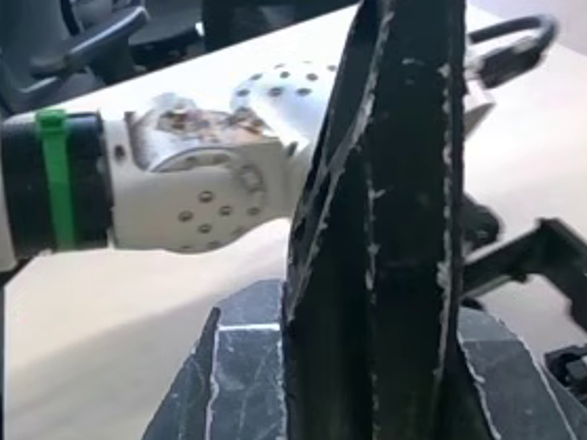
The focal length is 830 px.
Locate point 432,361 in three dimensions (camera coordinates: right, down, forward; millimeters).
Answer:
(12, 12, 73)

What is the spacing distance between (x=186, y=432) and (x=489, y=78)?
1.020 ft

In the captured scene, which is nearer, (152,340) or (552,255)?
(552,255)

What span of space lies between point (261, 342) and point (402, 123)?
2.3 centimetres

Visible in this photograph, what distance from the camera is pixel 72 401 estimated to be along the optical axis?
364 millimetres

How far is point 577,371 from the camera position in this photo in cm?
20.9

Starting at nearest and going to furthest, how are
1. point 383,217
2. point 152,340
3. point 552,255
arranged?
point 383,217 < point 552,255 < point 152,340

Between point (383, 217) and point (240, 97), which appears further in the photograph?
point (240, 97)

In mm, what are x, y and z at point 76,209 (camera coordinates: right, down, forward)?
(-81, -4, 313)

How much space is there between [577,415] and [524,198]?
35.2 cm

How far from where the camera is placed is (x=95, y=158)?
31.0 cm

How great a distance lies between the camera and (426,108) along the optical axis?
6.7cm

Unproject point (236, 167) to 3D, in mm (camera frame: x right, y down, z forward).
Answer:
(-20, -19, 307)

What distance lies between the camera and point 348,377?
76mm

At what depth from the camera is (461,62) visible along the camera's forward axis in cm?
6.7

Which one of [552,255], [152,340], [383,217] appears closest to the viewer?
[383,217]

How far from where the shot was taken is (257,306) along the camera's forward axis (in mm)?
80

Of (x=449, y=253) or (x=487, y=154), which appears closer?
(x=449, y=253)

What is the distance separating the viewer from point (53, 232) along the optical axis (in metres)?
0.316

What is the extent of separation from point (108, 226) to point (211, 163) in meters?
0.048

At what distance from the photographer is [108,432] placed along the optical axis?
0.342 m

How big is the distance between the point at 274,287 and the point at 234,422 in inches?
0.78
